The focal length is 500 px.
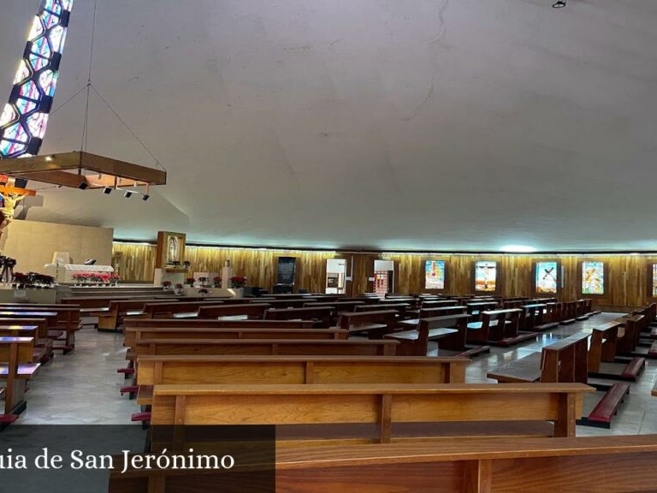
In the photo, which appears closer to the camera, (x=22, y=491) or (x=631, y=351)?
(x=22, y=491)

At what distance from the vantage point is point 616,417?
358 centimetres

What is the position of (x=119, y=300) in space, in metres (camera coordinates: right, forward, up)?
(-3.43, 7.94, -0.89)

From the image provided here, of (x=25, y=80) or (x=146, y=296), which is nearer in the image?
(x=25, y=80)

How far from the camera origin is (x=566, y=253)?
1795 cm

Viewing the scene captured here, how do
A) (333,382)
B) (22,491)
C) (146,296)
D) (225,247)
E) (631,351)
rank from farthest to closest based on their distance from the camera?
(225,247) > (146,296) > (631,351) > (333,382) > (22,491)

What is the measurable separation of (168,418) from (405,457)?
3.55ft

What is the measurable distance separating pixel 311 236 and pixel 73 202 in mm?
7100

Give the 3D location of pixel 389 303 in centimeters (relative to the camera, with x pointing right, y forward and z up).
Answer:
(117, 963, -110)

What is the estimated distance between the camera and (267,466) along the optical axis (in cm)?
119

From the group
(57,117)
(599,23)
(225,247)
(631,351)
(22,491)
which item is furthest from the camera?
(225,247)

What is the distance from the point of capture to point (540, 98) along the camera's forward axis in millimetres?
6831

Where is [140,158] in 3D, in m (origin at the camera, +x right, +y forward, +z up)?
(-3.69, 9.54, 1.72)

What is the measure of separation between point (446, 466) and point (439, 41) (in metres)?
5.86

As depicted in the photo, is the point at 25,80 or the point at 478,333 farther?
the point at 25,80

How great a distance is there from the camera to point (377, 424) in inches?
76.5

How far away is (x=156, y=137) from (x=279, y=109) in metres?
2.53

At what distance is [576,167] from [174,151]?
726 centimetres

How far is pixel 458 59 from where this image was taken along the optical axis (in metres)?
6.42

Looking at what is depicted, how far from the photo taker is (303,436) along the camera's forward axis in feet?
6.42

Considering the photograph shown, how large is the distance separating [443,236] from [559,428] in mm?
13515

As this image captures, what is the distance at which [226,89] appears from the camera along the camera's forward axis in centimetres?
786

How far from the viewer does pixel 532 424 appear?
2.29 metres
